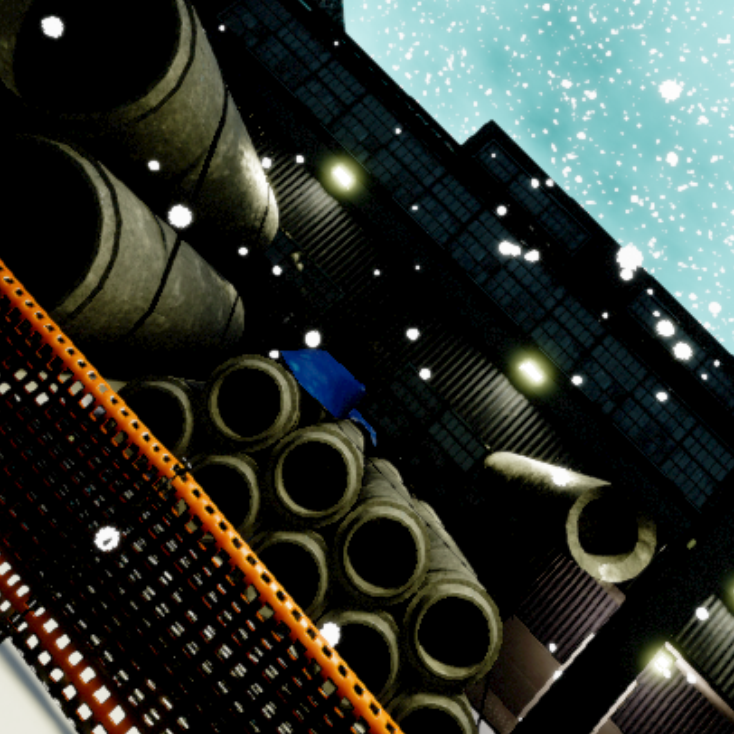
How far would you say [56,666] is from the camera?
3308 mm

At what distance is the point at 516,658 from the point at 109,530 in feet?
42.4

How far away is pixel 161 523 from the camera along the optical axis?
11.2 feet

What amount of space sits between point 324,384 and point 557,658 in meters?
10.4

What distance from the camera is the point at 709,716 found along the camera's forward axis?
1387 cm

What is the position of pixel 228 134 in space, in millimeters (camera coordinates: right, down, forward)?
(-1699, -2907, 6927)

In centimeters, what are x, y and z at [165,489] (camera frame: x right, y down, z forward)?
(-110, 64, 338)

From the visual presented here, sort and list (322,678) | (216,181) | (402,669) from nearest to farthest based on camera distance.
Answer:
(322,678), (402,669), (216,181)

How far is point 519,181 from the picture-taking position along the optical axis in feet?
51.9

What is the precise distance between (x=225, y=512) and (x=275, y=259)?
6.44 m

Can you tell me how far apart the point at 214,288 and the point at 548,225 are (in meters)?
10.7

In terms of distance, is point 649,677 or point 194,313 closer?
point 194,313

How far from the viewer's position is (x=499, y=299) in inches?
496

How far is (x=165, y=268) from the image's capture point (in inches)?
252

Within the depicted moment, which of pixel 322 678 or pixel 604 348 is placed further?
pixel 604 348

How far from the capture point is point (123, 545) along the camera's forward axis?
340 cm

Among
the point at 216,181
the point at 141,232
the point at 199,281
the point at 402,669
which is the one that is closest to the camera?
the point at 141,232

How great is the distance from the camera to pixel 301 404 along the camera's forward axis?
7.16 meters

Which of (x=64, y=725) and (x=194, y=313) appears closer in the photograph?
(x=64, y=725)

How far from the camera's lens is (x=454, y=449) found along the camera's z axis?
12.4 metres

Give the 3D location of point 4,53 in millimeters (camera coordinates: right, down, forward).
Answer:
(-3588, -3141, 5571)

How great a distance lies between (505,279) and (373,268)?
9.70ft

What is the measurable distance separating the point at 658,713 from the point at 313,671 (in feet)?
37.2
